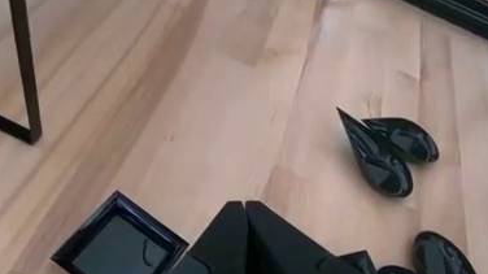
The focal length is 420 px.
Q: distance camera the black dish @ (x=384, y=172)
In cm, please. Just the number.
A: 36.9
Q: Before I go further, how long is the black dish @ (x=384, y=172) (cm)? Just the number.
A: 9.2
